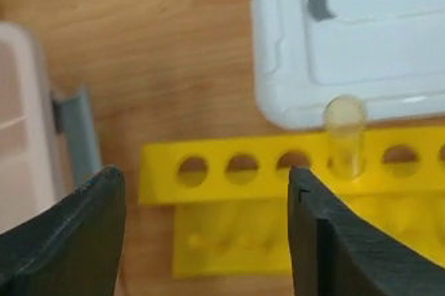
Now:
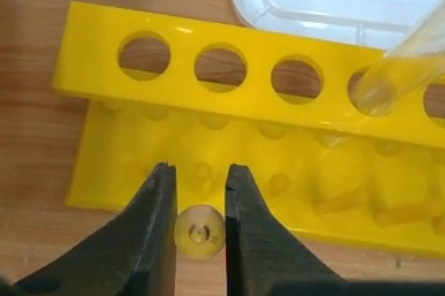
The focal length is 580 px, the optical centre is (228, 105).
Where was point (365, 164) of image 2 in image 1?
[378, 209]
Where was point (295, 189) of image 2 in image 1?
hidden
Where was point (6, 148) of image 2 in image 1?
[127, 245]
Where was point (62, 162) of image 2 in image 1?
[165, 247]
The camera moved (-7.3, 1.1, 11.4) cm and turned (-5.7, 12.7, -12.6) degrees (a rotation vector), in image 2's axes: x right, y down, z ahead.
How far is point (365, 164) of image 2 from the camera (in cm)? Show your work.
Match in image 1: (378, 209)
Lens distortion: small
Without the rotation = (378, 209) rotated by (5.7, -12.7, 12.6) degrees = (227, 164)
Shift in x = 227 - 365 = -138 px
Pixels from centre = 227 - 228 = -1 px
Depth = (focal length * move right - pixels from centre * move ahead) / shift = (580 * (-7.3) - (-1) * 11.4) / (-138) = (-4234 - (-11.4)) / (-138) = -4222.6 / (-138) = 30.6 cm
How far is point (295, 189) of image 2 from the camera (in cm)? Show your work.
Match in image 1: hidden, so can't triangulate
Depth by eye ≈ 30.1 cm
